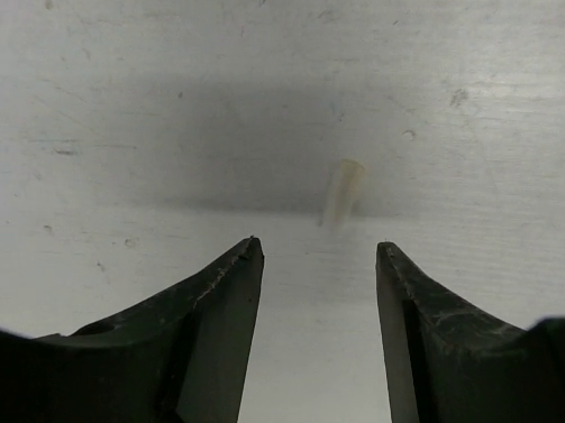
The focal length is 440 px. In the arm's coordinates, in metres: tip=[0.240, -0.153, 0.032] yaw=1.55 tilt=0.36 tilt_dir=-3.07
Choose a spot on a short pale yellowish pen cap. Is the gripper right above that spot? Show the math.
Short pale yellowish pen cap: at (343, 192)
Where the gripper would land: (322, 211)
Offset right in the image: about 0.009 m
Offset up in the image: about 0.009 m
Image right, in the arm's axes = (cos(yaw), sin(yaw)) = (cos(1.55), sin(1.55)) = (0.021, 1.000)
Image up, in the arm's axes = (-sin(yaw), cos(yaw)) = (-1.000, 0.021)
Move = offset right * image right + offset up * image up = 0.009 * (0.021, 1.000) + 0.009 * (-1.000, 0.021) = (-0.009, 0.009) m
New position = tip + move = (0.240, -0.153) + (-0.009, 0.009) = (0.231, -0.144) m
Distance to move = sqrt((-0.009)^2 + 0.009^2) = 0.013 m
Lined up (within 0.02 m)? 0.013 < 0.02, so yes
